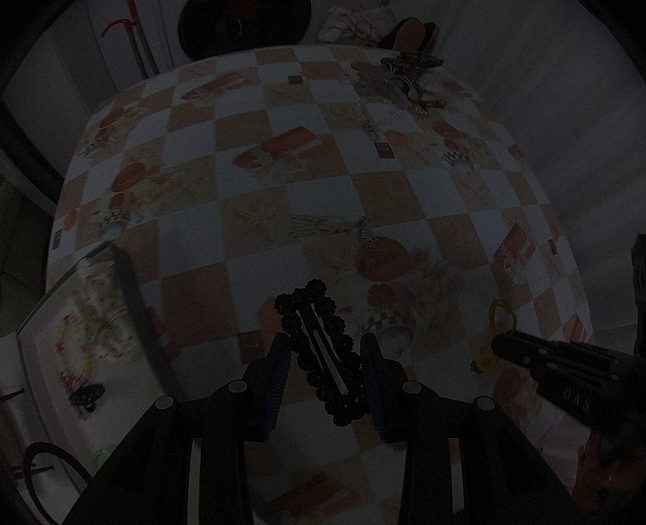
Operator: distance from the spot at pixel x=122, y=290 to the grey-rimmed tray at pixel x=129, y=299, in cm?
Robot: 1.1 cm
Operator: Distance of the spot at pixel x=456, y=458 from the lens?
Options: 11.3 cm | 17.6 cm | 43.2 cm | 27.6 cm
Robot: 17.6 cm
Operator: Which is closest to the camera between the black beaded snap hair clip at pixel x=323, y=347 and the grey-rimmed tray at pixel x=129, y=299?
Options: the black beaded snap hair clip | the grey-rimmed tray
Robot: the black beaded snap hair clip
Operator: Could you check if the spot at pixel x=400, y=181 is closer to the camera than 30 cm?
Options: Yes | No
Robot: Yes
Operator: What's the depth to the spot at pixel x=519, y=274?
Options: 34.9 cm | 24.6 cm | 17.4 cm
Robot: 24.6 cm
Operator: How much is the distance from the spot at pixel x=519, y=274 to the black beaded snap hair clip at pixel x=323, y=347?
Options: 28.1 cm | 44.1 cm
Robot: 28.1 cm
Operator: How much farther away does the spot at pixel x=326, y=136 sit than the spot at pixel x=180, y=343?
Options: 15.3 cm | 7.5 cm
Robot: 7.5 cm
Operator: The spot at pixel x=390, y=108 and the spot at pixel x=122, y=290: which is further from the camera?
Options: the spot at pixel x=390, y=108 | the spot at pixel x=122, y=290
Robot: the spot at pixel x=390, y=108
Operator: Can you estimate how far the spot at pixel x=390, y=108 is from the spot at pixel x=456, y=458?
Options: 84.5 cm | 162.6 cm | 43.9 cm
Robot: 43.9 cm
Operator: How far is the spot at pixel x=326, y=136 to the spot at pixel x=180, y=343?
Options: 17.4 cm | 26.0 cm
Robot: 26.0 cm
